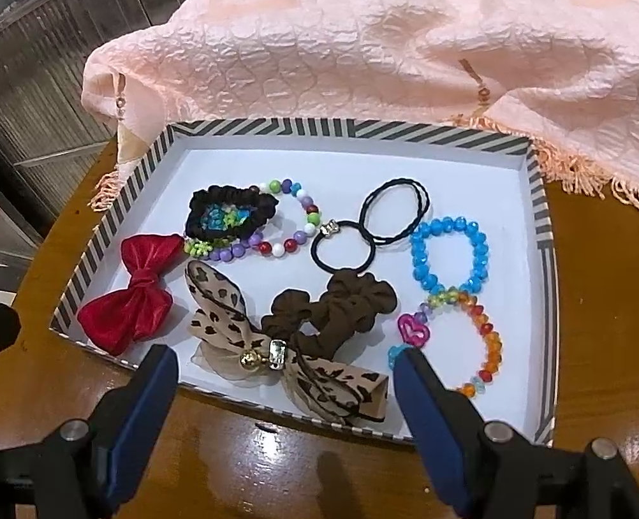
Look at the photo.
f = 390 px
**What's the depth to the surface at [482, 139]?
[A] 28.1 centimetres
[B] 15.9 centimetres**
A

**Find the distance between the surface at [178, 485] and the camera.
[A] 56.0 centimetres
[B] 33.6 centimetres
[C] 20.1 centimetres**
C

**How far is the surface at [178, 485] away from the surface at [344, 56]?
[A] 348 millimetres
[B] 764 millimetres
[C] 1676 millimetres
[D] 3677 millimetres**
A

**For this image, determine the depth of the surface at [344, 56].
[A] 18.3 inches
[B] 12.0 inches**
B

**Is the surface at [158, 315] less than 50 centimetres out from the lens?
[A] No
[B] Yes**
B

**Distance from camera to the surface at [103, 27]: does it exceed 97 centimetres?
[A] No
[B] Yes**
A

